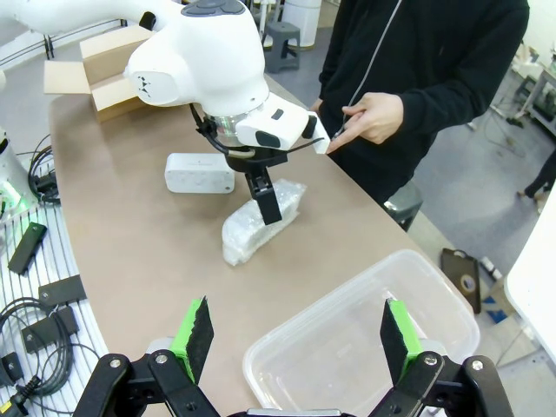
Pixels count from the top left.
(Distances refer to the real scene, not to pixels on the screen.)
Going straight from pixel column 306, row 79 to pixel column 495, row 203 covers 197.0 cm.
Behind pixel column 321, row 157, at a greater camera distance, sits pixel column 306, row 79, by 196.1 cm.
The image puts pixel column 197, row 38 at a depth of 28.3 cm.
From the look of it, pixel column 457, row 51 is 53.4 cm from the camera.
